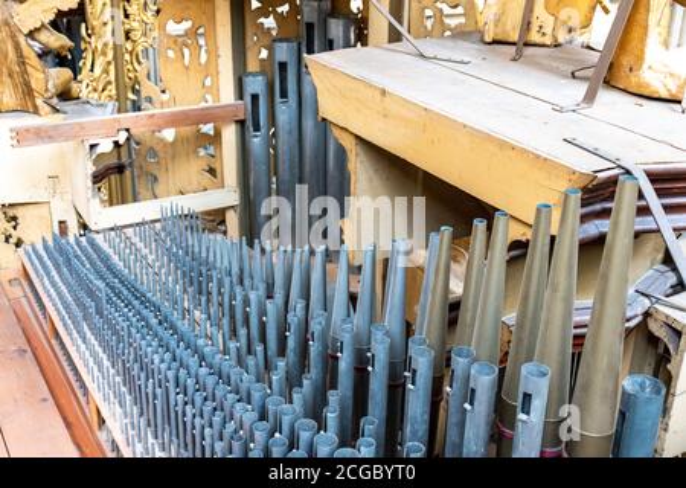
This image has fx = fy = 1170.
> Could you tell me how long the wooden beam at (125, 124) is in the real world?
I'd say 3.2 feet.
